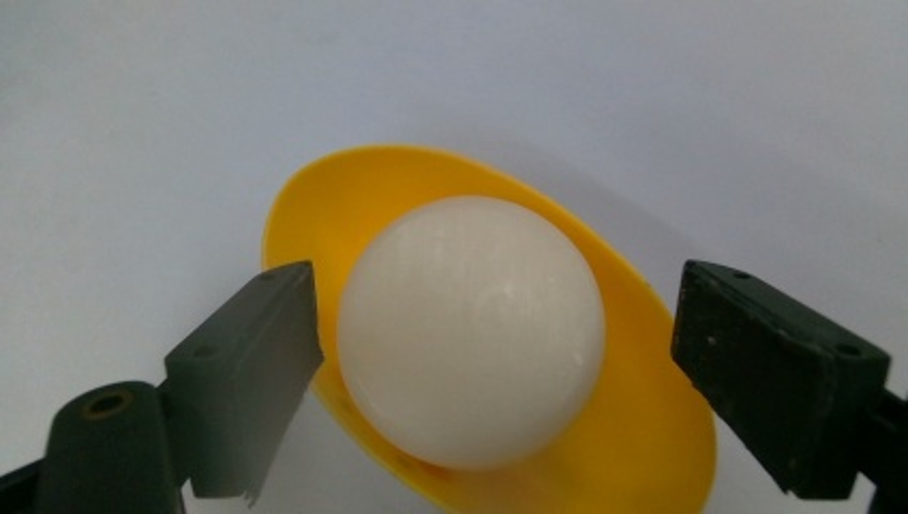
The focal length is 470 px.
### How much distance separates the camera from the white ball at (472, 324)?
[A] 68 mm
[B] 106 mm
B

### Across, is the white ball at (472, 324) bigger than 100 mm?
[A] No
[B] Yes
A

